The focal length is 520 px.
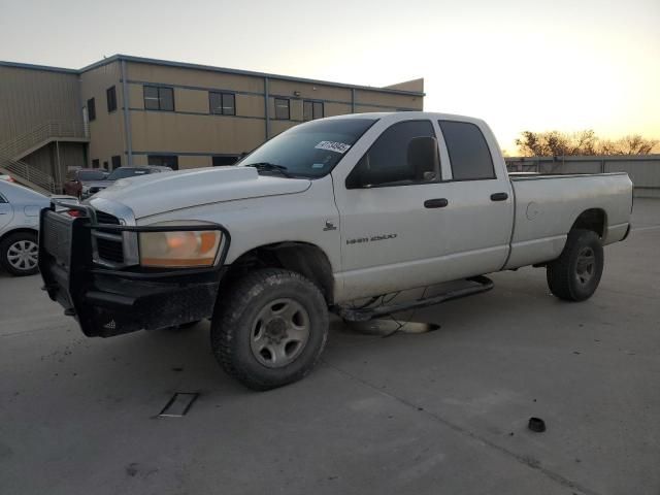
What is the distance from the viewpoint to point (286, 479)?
2660 mm

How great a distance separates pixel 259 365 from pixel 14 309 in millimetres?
3912

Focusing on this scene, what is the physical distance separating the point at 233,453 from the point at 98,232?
1.66 meters

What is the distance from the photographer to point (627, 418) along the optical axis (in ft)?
10.6

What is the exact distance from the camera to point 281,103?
105ft

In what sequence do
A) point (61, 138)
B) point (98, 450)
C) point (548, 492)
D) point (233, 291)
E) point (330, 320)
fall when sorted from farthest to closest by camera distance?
point (61, 138)
point (330, 320)
point (233, 291)
point (98, 450)
point (548, 492)

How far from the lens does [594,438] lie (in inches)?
118

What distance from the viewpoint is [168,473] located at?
272cm

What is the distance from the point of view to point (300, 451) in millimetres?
2912

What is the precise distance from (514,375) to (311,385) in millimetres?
1516

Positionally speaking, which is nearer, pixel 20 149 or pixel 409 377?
pixel 409 377

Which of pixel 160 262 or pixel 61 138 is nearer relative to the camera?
pixel 160 262

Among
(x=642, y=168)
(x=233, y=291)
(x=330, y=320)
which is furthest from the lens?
(x=642, y=168)

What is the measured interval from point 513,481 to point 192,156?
28.4 metres

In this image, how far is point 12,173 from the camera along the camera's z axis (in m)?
28.3

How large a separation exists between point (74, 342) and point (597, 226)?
588 cm

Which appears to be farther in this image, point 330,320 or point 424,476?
point 330,320

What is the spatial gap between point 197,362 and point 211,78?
89.8 feet

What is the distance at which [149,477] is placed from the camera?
2.69 meters

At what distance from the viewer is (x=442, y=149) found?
4566 mm

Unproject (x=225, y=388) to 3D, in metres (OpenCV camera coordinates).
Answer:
(-0.76, 1.02, 3.77)

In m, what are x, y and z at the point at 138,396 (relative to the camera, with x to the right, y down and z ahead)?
(-1.35, 1.05, 3.67)

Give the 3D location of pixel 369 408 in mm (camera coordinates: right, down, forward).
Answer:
(259, 1054, 3395)
